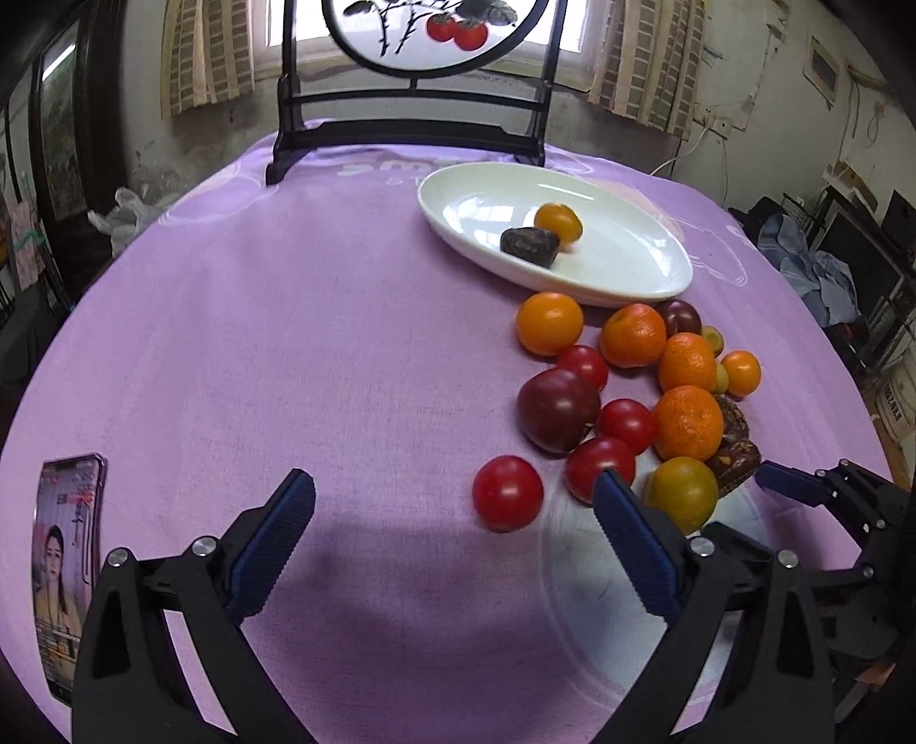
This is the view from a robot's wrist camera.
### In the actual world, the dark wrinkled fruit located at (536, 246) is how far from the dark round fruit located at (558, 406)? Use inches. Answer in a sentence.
The estimated distance from the dark round fruit located at (558, 406) to the dark wrinkled fruit located at (536, 246) is 5.4 inches.

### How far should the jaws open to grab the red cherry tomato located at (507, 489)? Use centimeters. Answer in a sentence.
The width of the red cherry tomato located at (507, 489) is 2.8 centimeters.

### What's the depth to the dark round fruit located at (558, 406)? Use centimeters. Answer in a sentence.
Relative to the camera, the dark round fruit located at (558, 406) sits at a depth of 14.7 centimeters.

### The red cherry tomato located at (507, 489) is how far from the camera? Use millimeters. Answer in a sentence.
The camera is separated from the red cherry tomato located at (507, 489) by 127 millimeters.

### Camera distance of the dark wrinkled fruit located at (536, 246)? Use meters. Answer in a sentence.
From the viewpoint of this photo, the dark wrinkled fruit located at (536, 246) is 0.233 meters away.

